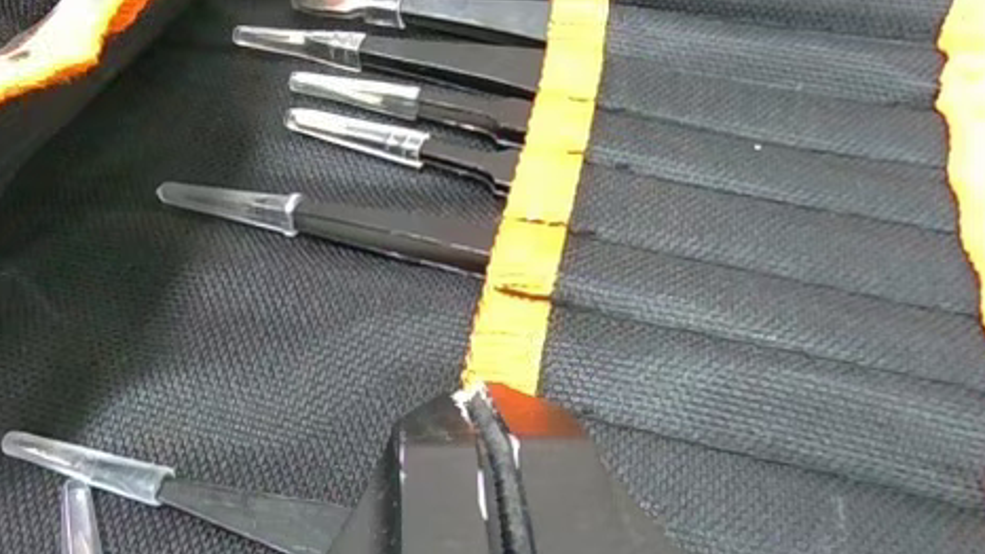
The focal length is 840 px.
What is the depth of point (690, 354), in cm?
10.7
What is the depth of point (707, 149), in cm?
13.0
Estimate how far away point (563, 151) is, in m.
0.130
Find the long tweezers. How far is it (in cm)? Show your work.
Position in the image: (472, 66)
Opposite edges: (249, 47), (539, 72)
Size in pixels = sqrt((539 - 249)**2 + (72 - 47)**2) = 291 px
True size ~ 5.2 cm
Distance from the camera = focal length * true size / size in pixels = 840 * 5.2 / 291 = 15.0 cm
